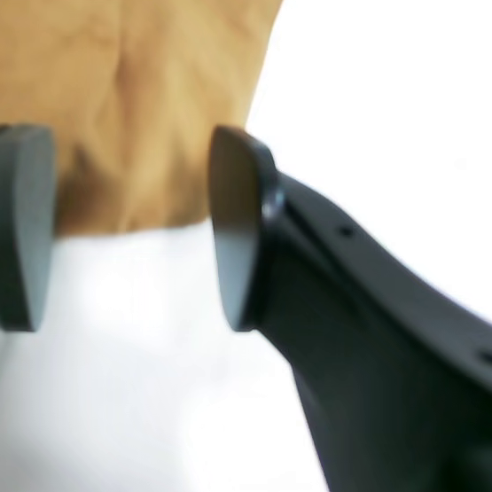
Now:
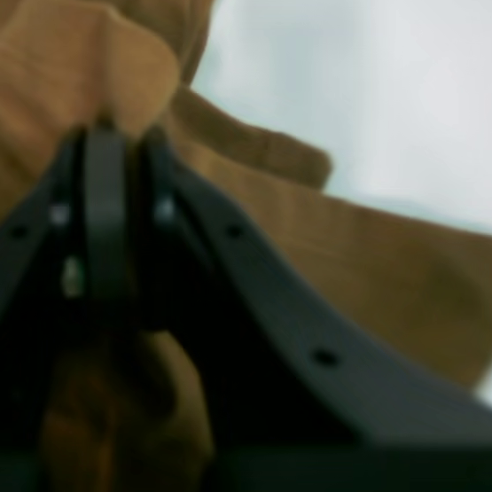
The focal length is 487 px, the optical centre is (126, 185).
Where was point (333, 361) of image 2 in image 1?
on the gripper
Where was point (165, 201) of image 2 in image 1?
on the gripper
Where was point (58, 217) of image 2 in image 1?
on the gripper
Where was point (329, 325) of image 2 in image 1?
on the gripper
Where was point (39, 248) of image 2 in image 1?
on the gripper
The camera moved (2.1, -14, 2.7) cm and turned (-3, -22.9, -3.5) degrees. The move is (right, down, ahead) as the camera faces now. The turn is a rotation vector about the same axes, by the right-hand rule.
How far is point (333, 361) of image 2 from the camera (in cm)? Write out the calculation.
Same point in image 1: it moves with the camera, so can't triangulate
Depth ≈ 5.9 cm
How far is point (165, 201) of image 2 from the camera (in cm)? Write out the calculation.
Same point in image 1: it moves with the camera, so can't triangulate
Depth ≈ 9.4 cm
